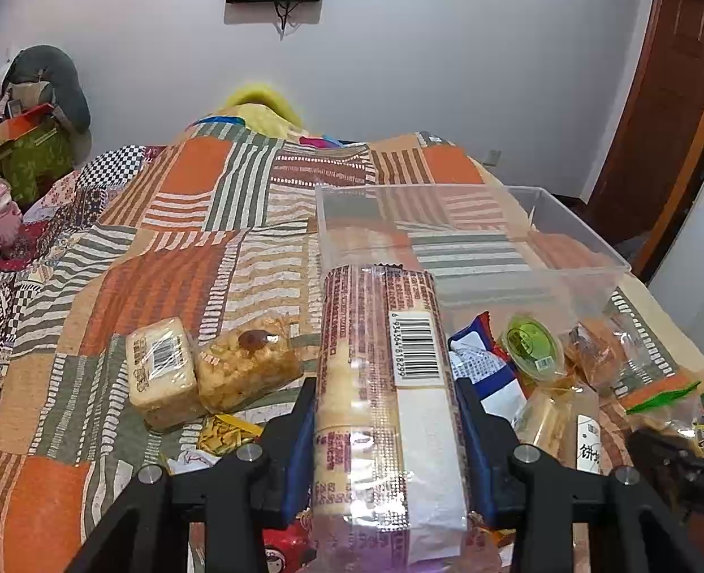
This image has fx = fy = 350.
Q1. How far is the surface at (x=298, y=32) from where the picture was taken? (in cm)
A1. 119.9

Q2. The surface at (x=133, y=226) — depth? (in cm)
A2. 49.8

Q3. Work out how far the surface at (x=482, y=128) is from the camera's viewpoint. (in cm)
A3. 164.4

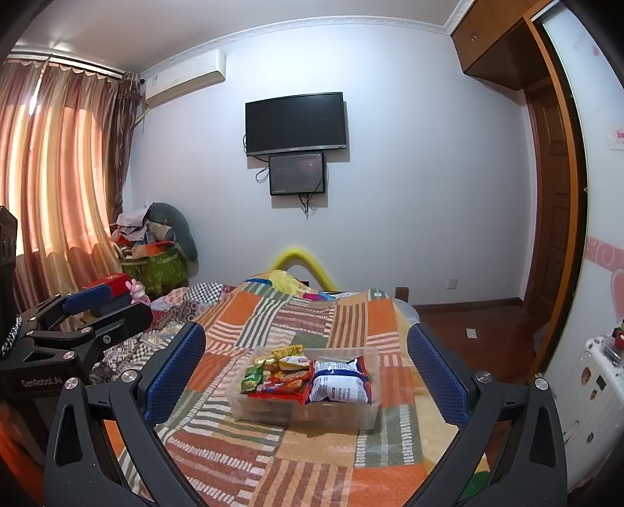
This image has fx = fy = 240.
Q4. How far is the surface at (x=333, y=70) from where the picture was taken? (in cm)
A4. 140.1

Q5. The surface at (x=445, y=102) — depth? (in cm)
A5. 133.3

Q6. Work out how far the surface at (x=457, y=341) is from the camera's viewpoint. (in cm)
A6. 136.4

